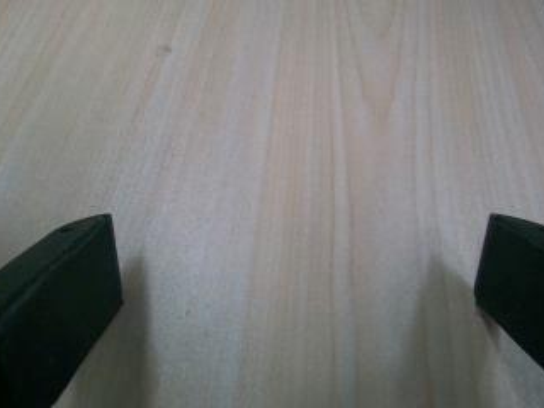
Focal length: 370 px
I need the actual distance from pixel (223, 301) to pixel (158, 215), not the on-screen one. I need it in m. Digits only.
0.032
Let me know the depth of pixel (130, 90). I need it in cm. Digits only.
12.8
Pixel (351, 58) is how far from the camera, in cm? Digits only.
13.8
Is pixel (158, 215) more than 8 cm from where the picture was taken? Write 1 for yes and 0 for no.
1
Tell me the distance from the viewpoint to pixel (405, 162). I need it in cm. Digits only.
11.8
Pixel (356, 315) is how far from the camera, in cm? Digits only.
9.6
